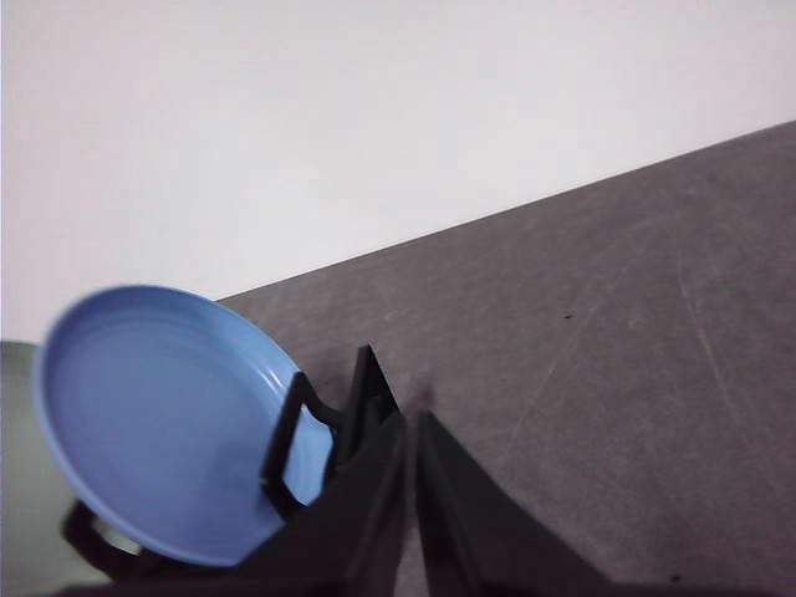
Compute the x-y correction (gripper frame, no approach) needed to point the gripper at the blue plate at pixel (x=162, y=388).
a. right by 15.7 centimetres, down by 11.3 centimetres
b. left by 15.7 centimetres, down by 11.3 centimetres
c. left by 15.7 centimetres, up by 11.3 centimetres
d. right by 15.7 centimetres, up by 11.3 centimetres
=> b
